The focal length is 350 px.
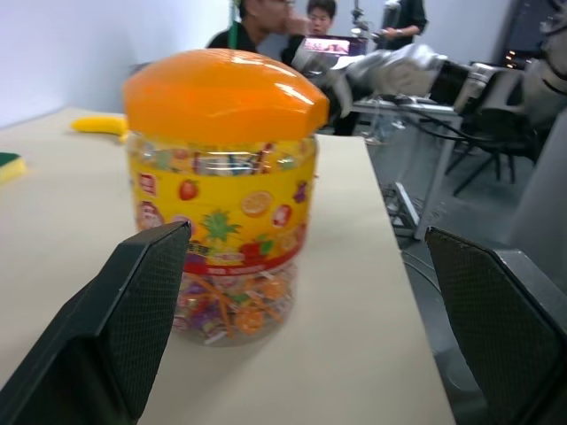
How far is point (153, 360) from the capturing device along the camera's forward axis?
7.4cm

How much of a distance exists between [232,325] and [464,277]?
0.685 ft

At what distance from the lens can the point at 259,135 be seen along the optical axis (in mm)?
189

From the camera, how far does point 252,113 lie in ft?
0.602

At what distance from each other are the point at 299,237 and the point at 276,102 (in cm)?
9.6

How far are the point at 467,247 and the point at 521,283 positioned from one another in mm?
17

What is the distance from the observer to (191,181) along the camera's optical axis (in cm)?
20.3

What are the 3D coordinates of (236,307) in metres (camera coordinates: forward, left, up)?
(0.253, 0.033, -0.068)

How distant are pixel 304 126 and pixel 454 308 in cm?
13.5

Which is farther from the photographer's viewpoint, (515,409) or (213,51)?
(213,51)

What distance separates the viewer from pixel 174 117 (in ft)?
0.625

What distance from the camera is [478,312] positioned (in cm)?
7.6

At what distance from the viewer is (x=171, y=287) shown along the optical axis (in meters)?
0.086

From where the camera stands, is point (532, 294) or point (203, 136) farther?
point (203, 136)

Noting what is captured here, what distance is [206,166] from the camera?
19.9cm

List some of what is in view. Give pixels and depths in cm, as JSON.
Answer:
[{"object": "jar", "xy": [222, 196], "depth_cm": 20.4}]

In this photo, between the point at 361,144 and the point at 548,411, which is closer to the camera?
the point at 548,411

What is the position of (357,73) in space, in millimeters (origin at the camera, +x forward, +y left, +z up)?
(435, -93, 174)
